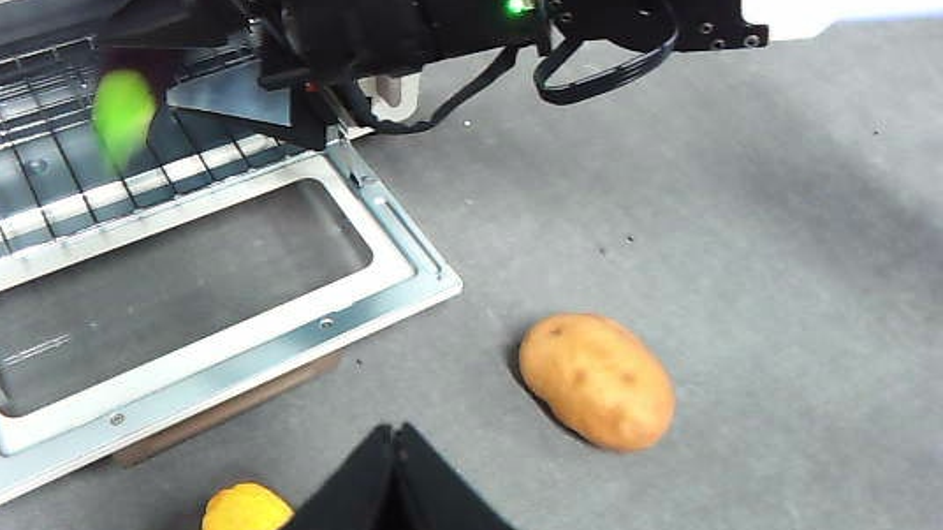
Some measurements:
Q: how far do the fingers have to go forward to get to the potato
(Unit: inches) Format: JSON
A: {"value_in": 11.1}
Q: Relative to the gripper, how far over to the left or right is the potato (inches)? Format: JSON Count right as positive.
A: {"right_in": 4.4}
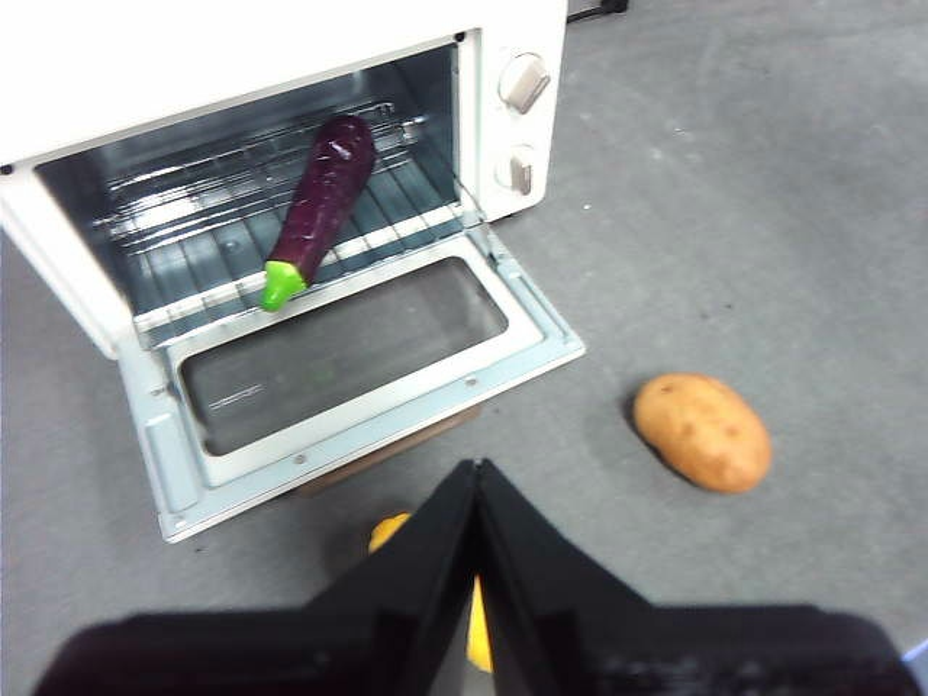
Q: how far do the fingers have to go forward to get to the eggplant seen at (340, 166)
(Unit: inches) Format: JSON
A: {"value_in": 15.4}
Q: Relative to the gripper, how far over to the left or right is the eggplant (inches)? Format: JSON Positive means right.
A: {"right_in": -3.9}
